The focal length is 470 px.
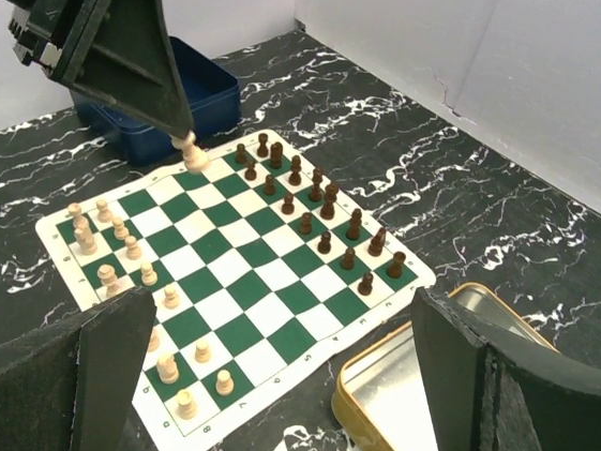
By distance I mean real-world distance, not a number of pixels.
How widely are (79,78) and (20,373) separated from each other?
19.8 cm

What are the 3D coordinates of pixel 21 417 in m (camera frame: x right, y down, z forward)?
(-0.048, 0.033, 0.079)

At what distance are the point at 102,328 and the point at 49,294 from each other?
422mm

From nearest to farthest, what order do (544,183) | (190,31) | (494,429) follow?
(494,429)
(544,183)
(190,31)

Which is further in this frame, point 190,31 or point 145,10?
point 190,31

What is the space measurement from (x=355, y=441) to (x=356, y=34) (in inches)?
27.21

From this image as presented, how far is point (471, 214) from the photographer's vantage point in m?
0.596

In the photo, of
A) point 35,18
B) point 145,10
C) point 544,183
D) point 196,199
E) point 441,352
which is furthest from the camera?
point 544,183

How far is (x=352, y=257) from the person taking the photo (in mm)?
511

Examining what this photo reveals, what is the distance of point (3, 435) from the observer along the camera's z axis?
7.4 centimetres

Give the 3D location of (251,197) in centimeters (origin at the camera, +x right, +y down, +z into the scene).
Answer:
(-6.1, -3.4, 58.5)

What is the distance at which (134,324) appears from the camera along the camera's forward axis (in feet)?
0.434

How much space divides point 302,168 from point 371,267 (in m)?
0.179

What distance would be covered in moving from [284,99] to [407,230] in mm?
310

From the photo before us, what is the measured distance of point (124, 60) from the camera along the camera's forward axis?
24.5 cm

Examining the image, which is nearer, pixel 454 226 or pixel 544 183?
pixel 454 226

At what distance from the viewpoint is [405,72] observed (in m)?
0.787

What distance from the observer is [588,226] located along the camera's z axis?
1.959 feet

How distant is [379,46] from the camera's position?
80.8 cm

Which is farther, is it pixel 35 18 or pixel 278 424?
pixel 278 424

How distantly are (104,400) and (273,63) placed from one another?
2.531 feet

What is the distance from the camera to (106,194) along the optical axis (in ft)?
1.879

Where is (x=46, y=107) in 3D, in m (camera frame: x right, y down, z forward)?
(-0.388, -0.180, 0.716)
